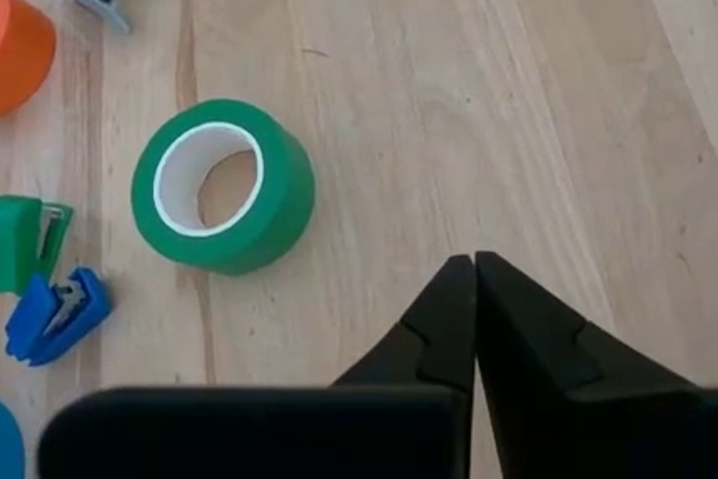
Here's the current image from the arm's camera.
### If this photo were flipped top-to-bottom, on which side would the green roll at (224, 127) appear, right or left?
left

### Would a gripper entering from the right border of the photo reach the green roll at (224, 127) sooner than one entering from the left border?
no

